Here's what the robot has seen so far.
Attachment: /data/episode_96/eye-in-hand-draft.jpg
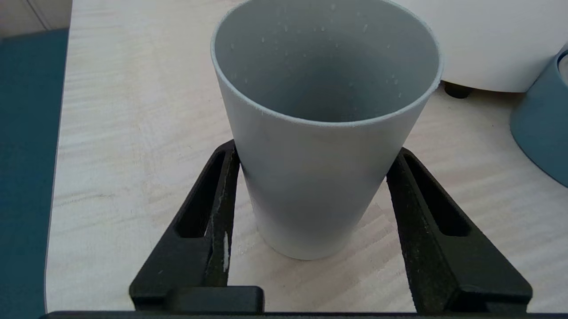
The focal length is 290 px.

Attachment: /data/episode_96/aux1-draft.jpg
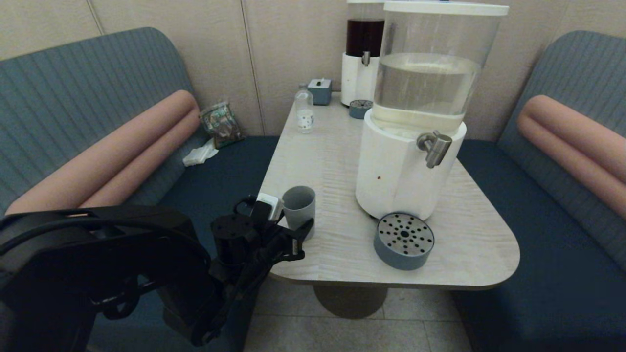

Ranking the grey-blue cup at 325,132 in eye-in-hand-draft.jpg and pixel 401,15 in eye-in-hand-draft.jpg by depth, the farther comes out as pixel 401,15 in eye-in-hand-draft.jpg.
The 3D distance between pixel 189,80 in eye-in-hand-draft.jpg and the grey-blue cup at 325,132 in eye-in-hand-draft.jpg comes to 24 cm.
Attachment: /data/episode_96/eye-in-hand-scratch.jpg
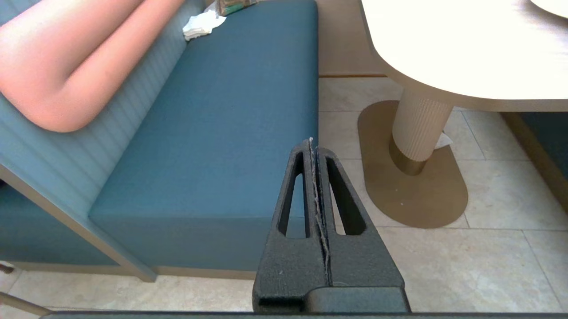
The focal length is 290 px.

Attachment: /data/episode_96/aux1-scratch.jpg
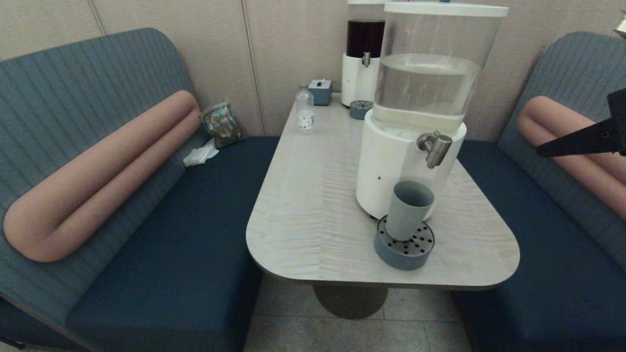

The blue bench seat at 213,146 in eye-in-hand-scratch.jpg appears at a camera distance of 71 cm.
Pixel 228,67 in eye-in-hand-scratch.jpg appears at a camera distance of 95 cm.
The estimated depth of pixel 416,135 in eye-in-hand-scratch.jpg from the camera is 107 cm.
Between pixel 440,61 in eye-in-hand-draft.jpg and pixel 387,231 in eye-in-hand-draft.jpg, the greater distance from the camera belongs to pixel 387,231 in eye-in-hand-draft.jpg.
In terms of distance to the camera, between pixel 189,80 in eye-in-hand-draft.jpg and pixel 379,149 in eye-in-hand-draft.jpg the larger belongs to pixel 189,80 in eye-in-hand-draft.jpg.
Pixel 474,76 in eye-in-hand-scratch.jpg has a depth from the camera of 39 cm.
